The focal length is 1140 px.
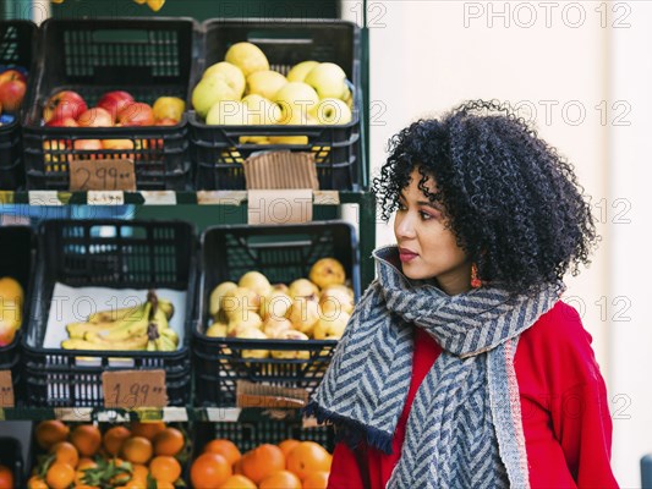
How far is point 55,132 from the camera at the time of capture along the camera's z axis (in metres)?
2.70

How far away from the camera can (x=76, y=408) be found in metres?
2.75

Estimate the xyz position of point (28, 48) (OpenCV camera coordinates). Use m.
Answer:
(-0.80, -0.53, 3.09)

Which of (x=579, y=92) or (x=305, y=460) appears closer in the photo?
(x=305, y=460)

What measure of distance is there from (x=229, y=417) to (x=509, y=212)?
108 cm

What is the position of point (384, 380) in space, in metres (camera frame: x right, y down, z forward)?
(0.11, 0.24, 2.03)

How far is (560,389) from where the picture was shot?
1.94m

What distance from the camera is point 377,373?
2.05 metres

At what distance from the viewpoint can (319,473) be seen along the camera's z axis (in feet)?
9.41

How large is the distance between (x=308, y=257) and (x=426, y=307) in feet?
4.14

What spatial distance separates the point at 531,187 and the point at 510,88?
2.00 m

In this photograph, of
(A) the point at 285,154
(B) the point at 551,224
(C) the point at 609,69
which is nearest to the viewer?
(B) the point at 551,224

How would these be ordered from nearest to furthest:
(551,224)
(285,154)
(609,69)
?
1. (551,224)
2. (285,154)
3. (609,69)

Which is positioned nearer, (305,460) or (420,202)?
(420,202)

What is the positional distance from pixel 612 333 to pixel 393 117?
3.46ft

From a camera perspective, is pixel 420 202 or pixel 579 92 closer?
pixel 420 202

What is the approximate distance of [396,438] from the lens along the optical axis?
2051 millimetres

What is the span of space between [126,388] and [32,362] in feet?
0.80

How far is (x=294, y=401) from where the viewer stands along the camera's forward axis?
8.94 feet

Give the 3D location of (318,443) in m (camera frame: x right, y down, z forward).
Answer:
(-0.02, 0.57, 3.24)

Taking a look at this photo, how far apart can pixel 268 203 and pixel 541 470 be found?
962mm

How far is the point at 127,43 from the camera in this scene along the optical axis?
309 centimetres

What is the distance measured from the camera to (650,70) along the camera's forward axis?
3730 mm
